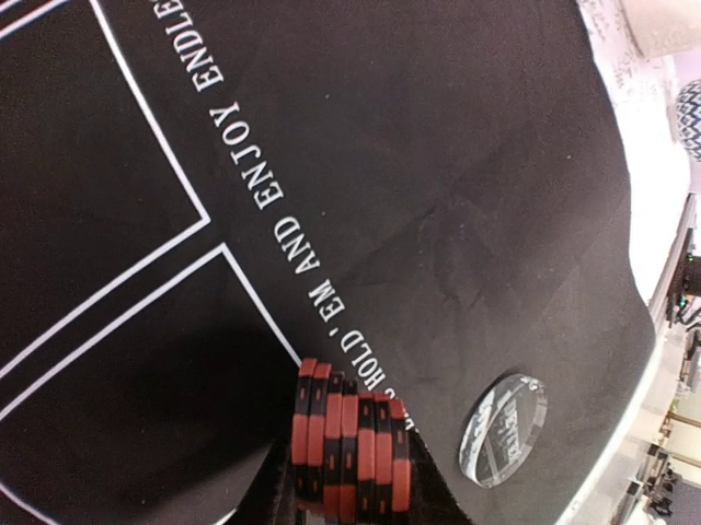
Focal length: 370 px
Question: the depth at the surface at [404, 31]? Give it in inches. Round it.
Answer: That's 4in.

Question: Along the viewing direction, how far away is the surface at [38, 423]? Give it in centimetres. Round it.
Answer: Looks like 7cm.

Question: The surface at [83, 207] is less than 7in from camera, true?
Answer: yes

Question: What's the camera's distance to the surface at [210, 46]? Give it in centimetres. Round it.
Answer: About 8cm from the camera.

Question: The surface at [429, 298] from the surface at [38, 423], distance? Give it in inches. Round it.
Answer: I get 5in.

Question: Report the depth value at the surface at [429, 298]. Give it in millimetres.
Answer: It's about 124mm away.

